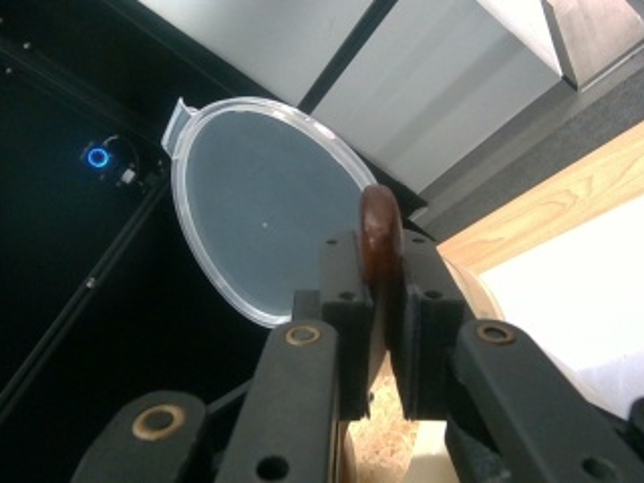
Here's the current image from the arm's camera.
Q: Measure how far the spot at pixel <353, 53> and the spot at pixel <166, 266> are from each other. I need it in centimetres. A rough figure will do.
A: Roughly 81 cm in a straight line.
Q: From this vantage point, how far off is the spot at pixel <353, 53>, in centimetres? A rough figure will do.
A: Looks like 107 cm.
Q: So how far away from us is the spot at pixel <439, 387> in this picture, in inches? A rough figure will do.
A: Depth: 3 in.
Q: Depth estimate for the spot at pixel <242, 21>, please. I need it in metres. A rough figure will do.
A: Somewhere near 1.62 m.
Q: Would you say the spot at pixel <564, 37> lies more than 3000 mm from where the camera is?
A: no
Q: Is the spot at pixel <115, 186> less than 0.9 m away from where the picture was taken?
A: no
